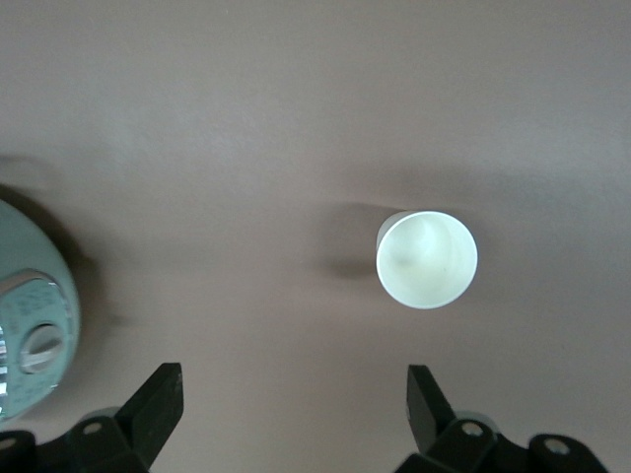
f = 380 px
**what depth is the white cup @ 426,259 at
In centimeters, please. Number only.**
37.1

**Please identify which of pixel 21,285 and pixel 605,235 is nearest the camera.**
pixel 21,285

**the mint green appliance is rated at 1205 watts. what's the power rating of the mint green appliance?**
1205 watts

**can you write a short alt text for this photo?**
a white cup and part of a mint green appliance on a plain greyish surface, seen from above a black gripper.

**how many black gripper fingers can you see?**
two fingers

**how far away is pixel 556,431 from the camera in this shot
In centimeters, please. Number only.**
41.4

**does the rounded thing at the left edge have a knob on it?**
yes, there's a round knob on its front panel.

